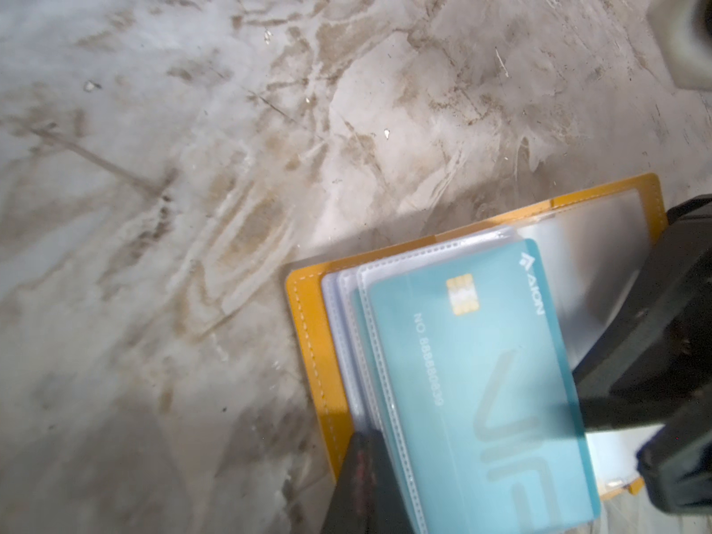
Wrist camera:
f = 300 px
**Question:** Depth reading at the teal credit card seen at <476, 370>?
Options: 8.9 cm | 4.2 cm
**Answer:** 8.9 cm

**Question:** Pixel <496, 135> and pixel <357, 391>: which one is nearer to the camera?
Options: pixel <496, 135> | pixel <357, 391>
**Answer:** pixel <357, 391>

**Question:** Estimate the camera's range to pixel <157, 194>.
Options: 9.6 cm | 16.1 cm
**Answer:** 9.6 cm

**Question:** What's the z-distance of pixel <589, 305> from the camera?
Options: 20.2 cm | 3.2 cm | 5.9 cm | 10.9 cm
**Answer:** 10.9 cm

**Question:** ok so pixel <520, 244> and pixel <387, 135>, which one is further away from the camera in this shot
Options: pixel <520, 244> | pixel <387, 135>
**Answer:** pixel <387, 135>

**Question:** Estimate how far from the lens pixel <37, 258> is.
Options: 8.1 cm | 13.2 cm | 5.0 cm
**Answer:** 8.1 cm

